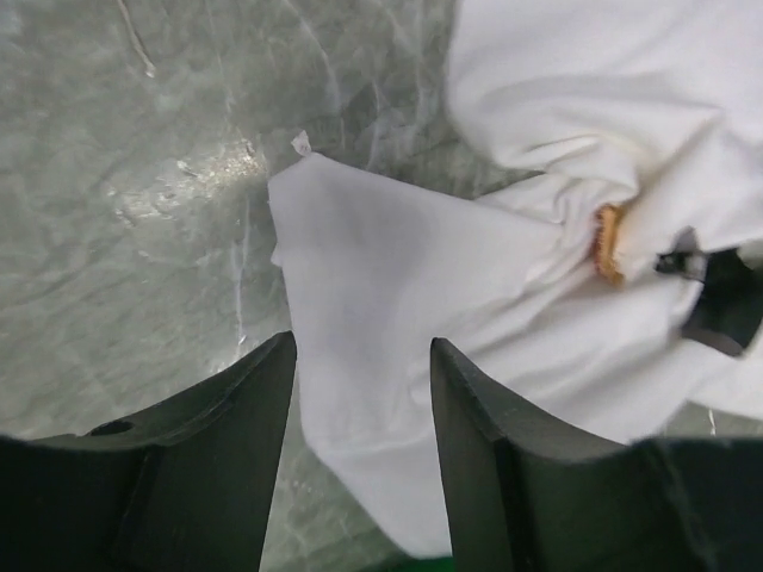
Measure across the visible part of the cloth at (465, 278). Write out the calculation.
Real size ~ 19.3 cm
Edges: (285, 278), (680, 278)
Apparent size = 680 - 285 = 395 px
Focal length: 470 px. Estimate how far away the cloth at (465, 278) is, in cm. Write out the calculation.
Depth = focal length * real size / apparent size = 470 * 19.3 / 395 = 23.0 cm
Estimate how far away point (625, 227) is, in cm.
23.2
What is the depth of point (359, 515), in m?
0.27
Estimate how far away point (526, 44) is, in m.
0.21
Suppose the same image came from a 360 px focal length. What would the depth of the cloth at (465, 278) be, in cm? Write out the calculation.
Depth = focal length * real size / apparent size = 360 * 19.3 / 395 = 17.6 cm
